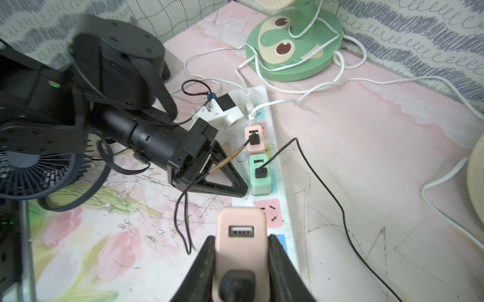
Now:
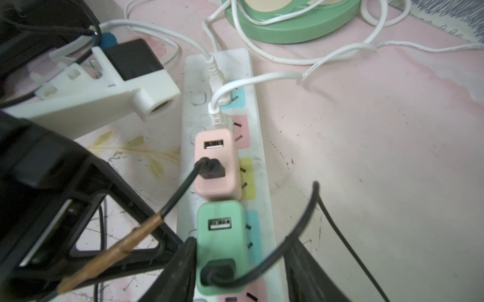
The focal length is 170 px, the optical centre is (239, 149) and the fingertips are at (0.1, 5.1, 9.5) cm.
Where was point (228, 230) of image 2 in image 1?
[262, 163]
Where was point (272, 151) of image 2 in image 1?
[280, 143]
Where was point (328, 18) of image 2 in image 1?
[313, 66]
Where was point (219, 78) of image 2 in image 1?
[251, 102]
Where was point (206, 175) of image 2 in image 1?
[252, 142]
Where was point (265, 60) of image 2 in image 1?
[275, 91]
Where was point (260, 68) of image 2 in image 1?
[272, 96]
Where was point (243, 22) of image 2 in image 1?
[261, 69]
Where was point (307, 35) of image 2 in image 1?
[301, 76]
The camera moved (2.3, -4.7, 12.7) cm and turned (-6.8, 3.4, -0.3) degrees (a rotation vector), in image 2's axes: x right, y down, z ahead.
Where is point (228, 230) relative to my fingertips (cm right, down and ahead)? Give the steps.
Match in image 1: (262, 163)
Lens distortion: small
With the camera's turn undone = (262, 163) rotated by (6.8, -3.4, 0.3) degrees = (252, 143)
Parallax in y = 143 − 230 = -87 px
Pixels from centre = 143 − 149 = -6 px
Depth = (focal length × move down − pixels from centre × move ahead) ÷ parallax = (170 × (-4.7) − (-6) × 12.7) ÷ (-87) = (-799 − (-76.2)) ÷ (-87) = -722.8 ÷ (-87) = 8.3 cm
Right of the camera ≈ -0.5 cm
Down from the camera ≈ 3.7 cm
From the fingertips = (right, down, depth) − fingertips = (-0.5, 3.7, 8.3) − (0.1, 5.1, 9.5) = (-0.6, -1.4, -1.2) cm
Between the fingers? maybe
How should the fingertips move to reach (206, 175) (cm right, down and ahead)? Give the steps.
Match in image 1: (252, 142)
Lens distortion: small
With the camera's turn undone = (252, 142) rotated by (6.8, -3.4, 0.3) degrees = (242, 122)
Parallax in y = 122 − 175 = -53 px
Pixels from centre = 122 − 149 = -27 px
Depth = (focal length × move down − pixels from centre × move ahead) ÷ parallax = (170 × (-4.7) − (-27) × 12.7) ÷ (-53) = (-799 − (-342.9)) ÷ (-53) = -456.1 ÷ (-53) = 8.6 cm
Right of the camera = (x − centre x) × depth ÷ focal length = (206 − 239) × 8.6 ÷ 170 = -1.7 cm
Down from the camera = (y − centre y) × depth ÷ focal length = (175 − 149) × 8.6 ÷ 170 = 1.3 cm
From the fingertips = (right, down, depth) − fingertips = (-1.7, 1.3, 8.6) − (0.1, 5.1, 9.5) = (-1.8, -3.8, -0.9) cm
Between the fingers? no
